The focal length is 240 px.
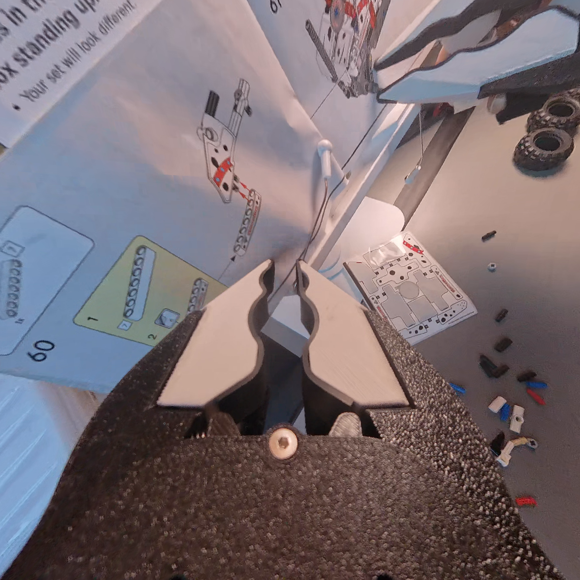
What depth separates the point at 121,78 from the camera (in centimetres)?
8.5

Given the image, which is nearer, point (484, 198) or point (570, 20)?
point (570, 20)

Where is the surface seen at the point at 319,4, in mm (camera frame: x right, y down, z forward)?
(17, -164, 140)

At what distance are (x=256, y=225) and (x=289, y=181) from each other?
3.5cm

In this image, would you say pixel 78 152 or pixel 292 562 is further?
pixel 78 152

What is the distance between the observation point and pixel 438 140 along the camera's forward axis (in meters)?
0.374

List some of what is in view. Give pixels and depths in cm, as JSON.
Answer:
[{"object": "table", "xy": [518, 282], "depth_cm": 28.3}, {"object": "sticker sheet", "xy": [408, 288], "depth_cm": 30.6}, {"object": "open booklet", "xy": [150, 163], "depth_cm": 9.4}]

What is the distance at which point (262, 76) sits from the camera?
0.121m

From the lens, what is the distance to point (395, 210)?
347mm

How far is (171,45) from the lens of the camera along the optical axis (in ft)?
0.301

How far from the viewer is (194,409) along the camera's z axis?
63 mm

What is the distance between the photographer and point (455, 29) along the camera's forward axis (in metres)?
0.155

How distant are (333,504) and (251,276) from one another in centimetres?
9.0

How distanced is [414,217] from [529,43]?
21.3 centimetres

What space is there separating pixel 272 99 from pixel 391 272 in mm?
248

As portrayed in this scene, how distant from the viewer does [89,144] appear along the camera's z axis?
0.269 ft

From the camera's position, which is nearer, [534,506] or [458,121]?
[534,506]

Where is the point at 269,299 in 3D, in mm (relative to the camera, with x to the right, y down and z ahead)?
(-12, 6, 148)
